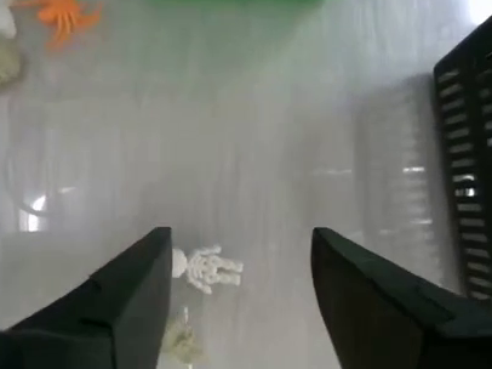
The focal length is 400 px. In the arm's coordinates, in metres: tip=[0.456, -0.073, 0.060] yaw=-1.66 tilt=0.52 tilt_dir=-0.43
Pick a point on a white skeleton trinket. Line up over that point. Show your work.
White skeleton trinket: pixel (206, 268)
Going straight down, the gripper lands at: (213, 246)
Offset right in the picture ≈ -0.003 m
Offset up in the picture ≈ -0.009 m
Picture right, in the arm's axes = (cos(yaw), sin(yaw)) = (cos(-1.66), sin(-1.66)) = (-0.089, -0.996)
Picture up, in the arm's axes = (-sin(yaw), cos(yaw)) = (0.996, -0.089)
Move = offset right × picture right + offset up × picture up = -0.003 × (-0.089, -0.996) + (-0.009) × (0.996, -0.089) = (-0.009, 0.004) m
Goal = tip + move = (0.456, -0.073) + (-0.009, 0.004) = (0.447, -0.069) m
Distance to move = √((-0.009)² + 0.004²) = 0.010 m
Lined up to begin with (within 0.02 m)? 0.010 < 0.02, so yes
